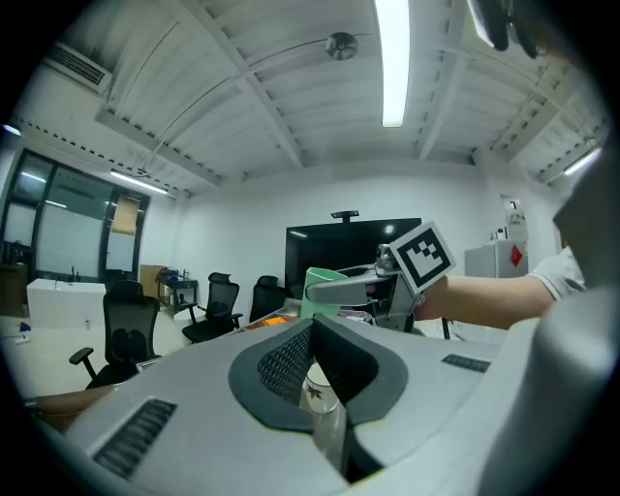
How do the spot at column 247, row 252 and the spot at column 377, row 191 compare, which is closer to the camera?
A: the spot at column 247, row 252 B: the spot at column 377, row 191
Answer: B
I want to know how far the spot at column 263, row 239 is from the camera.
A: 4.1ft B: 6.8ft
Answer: B
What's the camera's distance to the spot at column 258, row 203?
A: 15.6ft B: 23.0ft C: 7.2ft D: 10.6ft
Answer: C
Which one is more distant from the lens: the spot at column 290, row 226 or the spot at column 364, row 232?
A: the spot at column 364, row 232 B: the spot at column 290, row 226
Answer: B
